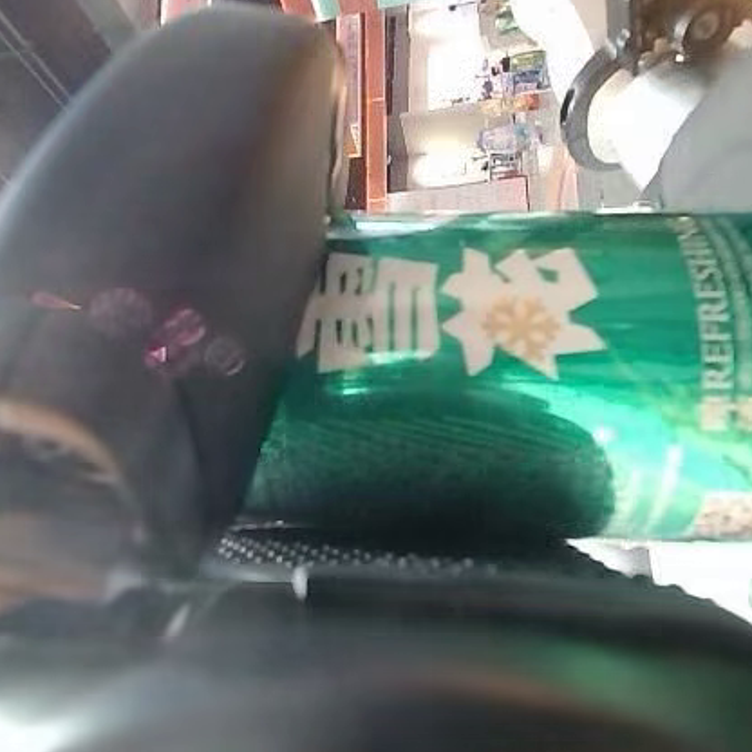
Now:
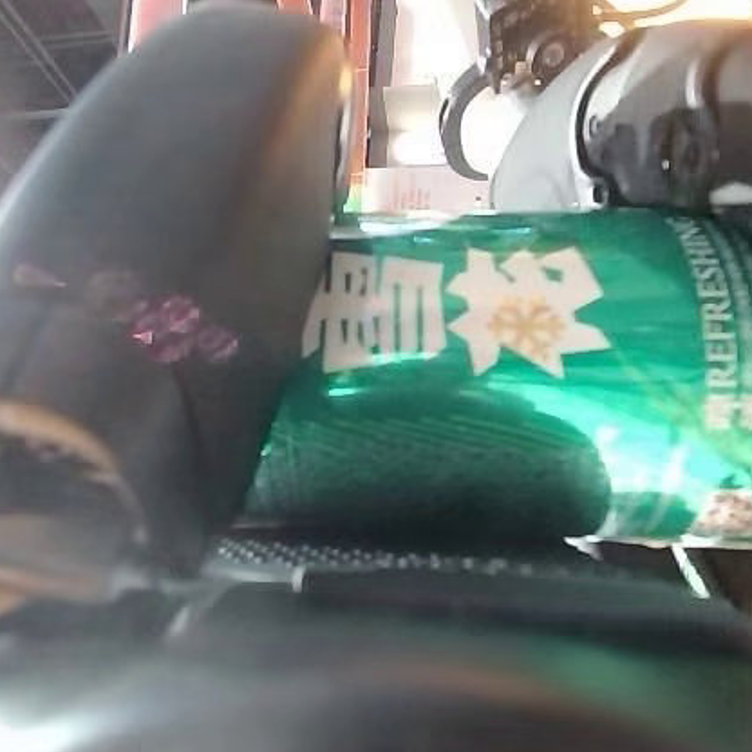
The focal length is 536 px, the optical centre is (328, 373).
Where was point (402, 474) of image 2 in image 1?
moved
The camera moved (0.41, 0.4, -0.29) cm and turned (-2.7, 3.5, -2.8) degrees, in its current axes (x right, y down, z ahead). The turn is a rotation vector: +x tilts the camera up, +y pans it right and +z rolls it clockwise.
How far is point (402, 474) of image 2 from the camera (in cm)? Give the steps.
Match in image 1: it moved, so can't triangulate
Estimated depth ≈ 6.9 cm
